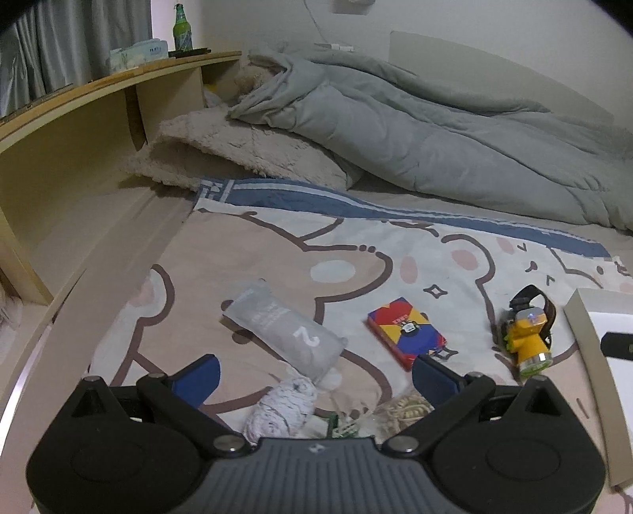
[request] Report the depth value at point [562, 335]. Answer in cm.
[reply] 33.2 cm
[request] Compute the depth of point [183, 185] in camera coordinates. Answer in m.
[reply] 0.551 m
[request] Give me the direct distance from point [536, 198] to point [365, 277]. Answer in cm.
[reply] 53.7 cm
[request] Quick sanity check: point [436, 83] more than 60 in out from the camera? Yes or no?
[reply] no
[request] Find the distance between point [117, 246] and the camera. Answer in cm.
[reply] 44.9 cm
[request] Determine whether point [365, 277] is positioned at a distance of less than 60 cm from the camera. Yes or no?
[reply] yes
